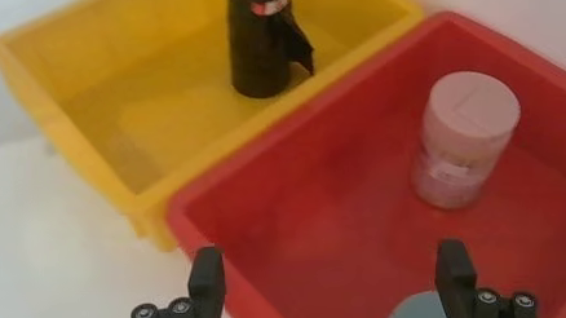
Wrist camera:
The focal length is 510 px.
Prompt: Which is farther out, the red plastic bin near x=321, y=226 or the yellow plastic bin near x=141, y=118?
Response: yellow plastic bin

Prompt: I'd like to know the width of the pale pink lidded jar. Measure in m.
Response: 0.047

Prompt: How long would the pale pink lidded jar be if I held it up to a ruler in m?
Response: 0.088

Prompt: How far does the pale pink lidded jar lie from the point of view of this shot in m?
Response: 0.276

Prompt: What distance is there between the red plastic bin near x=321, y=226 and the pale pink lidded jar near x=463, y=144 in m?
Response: 0.104

